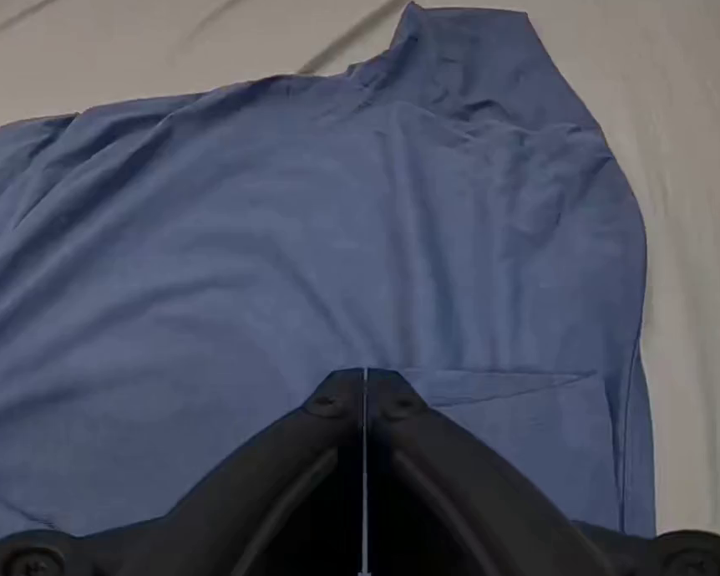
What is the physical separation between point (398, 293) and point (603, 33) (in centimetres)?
36.3

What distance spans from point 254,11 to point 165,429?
485 millimetres

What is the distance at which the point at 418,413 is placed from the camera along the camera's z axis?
9.4 cm

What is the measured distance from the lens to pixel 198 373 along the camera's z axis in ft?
0.939

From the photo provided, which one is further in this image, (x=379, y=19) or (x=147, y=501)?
(x=379, y=19)

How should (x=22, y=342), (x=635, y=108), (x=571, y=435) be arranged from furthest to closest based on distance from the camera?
1. (x=635, y=108)
2. (x=22, y=342)
3. (x=571, y=435)

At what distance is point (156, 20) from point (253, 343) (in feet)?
1.667

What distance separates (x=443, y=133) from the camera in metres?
0.358

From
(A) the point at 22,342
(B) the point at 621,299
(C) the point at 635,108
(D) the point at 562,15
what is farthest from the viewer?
(D) the point at 562,15

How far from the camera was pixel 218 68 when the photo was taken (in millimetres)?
450

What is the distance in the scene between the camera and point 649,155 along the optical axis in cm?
32.0

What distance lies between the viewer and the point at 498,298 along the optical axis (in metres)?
0.283

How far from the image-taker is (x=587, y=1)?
0.434 m

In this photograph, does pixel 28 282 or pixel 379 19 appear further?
pixel 379 19

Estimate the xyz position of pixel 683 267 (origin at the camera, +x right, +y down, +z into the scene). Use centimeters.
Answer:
(21.5, -0.3, 27.2)

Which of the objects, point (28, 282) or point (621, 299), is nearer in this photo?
point (621, 299)

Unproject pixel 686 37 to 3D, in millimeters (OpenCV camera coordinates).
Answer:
(360, -251, 385)

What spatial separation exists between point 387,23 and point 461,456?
0.483 m

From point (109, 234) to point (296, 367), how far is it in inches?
7.81

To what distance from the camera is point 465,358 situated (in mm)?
269

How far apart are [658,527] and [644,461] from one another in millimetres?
38

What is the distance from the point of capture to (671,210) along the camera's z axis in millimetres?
293

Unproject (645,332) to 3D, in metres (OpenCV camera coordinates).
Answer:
(0.171, 0.034, 0.258)
